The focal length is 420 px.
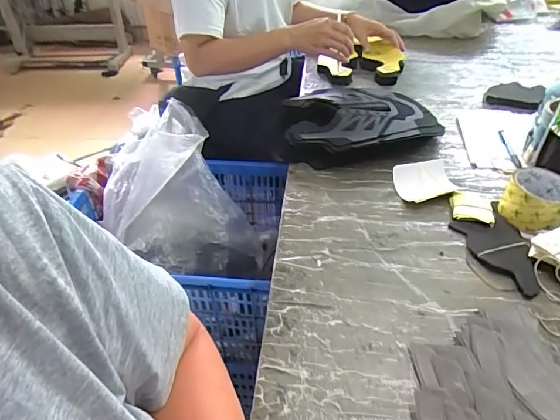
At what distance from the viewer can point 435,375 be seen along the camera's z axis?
17.34 inches

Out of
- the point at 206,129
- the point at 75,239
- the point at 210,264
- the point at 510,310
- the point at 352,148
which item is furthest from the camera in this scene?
the point at 206,129

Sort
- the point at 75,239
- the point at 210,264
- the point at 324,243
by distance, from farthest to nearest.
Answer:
the point at 210,264 → the point at 324,243 → the point at 75,239

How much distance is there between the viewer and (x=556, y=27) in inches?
49.61

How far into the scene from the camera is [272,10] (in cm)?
120.5

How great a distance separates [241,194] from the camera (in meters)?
1.16

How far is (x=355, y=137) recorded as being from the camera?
751mm

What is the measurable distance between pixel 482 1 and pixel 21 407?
1330mm

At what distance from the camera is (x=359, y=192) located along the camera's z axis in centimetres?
69.5

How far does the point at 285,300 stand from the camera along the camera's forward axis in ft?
1.73

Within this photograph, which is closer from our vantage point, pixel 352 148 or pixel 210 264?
pixel 352 148

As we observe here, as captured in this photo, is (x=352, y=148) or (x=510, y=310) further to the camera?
(x=352, y=148)

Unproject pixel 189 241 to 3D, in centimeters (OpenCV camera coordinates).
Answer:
(-20.9, 7.3, 97.6)

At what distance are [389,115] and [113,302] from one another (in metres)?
0.64

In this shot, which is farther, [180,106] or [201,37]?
[180,106]

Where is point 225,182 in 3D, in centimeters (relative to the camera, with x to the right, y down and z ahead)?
(-14.8, -7.4, 114.4)

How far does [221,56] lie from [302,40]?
20.4 cm

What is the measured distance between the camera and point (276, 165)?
106.3 cm

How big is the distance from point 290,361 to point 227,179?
736 mm

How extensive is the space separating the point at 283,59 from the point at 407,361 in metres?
0.92

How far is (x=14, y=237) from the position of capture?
0.715 feet

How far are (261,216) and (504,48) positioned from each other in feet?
2.62

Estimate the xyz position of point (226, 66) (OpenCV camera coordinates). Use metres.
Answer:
(-0.131, -0.349, 1.025)
